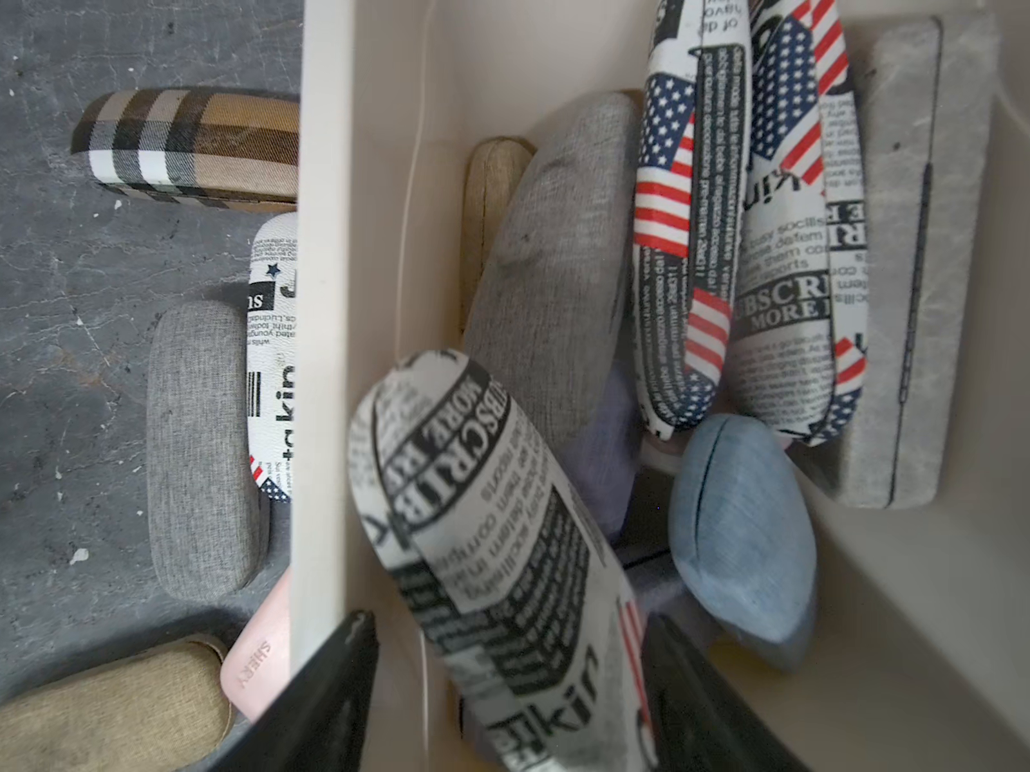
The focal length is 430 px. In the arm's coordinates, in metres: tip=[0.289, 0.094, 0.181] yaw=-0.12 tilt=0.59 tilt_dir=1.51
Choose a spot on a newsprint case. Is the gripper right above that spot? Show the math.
Newsprint case: at (493, 535)
Going straight down, the gripper lands at: (516, 633)
Error right in the image ≈ -0.004 m
Error up in the image ≈ 0.024 m
Image right, in the arm's axes = (cos(yaw), sin(yaw)) = (cos(-0.12), sin(-0.12)) = (0.993, -0.120)
Image up, in the arm's axes = (-sin(yaw), cos(yaw)) = (0.120, 0.993)
Move = error right × image right + error up × image up = -0.004 × (0.993, -0.120) + 0.024 × (0.120, 0.993) = (-0.001, 0.024) m
Target = tip + move = (0.289, 0.094) + (-0.001, 0.024) = (0.288, 0.118) m
Distance to move = √((-0.001)² + 0.024²) = 0.024 m
Lined up (within 0.02 m)? 0.024 ≥ 0.02, so no
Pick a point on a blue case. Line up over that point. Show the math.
Blue case: at (741, 535)
Going straight down, the gripper lands at: (516, 633)
Error right in the image ≈ 0.073 m
Error up in the image ≈ 0.011 m
Image right, in the arm's axes = (cos(yaw), sin(yaw)) = (cos(-0.12), sin(-0.12)) = (0.993, -0.120)
Image up, in the arm's axes = (-sin(yaw), cos(yaw)) = (0.120, 0.993)
Move = error right × image right + error up × image up = 0.073 × (0.993, -0.120) + 0.011 × (0.120, 0.993) = (0.074, 0.002) m
Target = tip + move = (0.289, 0.094) + (0.074, 0.002) = (0.363, 0.096) m
Distance to move = √(0.074² + 0.002²) = 0.074 m
Lined up before moving (within 0.02 m)? 0.074 ≥ 0.02, so no
